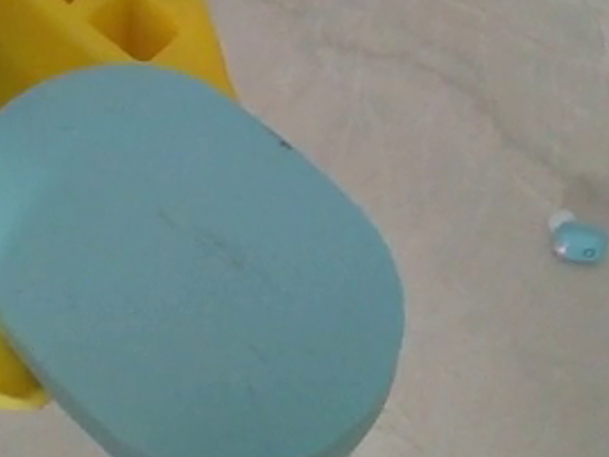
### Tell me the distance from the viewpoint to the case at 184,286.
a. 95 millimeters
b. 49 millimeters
a

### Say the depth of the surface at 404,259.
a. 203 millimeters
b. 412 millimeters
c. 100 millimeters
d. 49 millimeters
b

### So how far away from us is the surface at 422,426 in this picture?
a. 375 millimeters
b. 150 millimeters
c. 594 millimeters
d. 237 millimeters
a

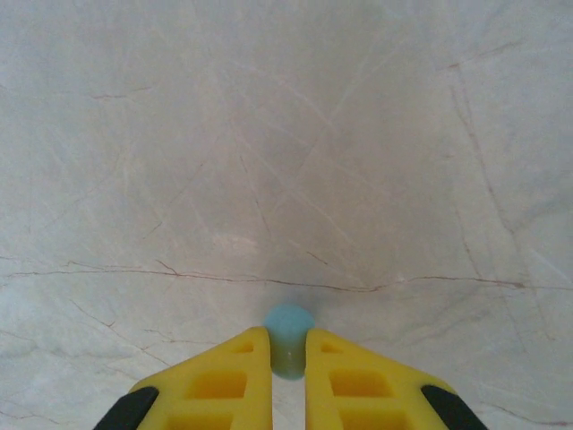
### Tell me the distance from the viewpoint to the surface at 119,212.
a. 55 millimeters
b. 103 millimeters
b

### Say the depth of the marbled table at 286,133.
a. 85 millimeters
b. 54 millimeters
a

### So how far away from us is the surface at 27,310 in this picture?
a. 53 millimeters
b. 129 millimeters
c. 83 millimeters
b

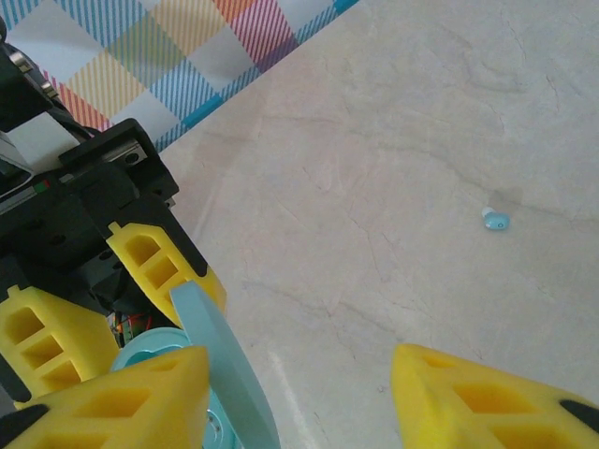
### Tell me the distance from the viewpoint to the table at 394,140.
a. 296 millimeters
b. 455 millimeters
b

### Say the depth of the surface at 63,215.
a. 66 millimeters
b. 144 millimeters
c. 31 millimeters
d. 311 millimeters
b

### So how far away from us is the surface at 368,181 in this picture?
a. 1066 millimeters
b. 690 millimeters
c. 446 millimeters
c

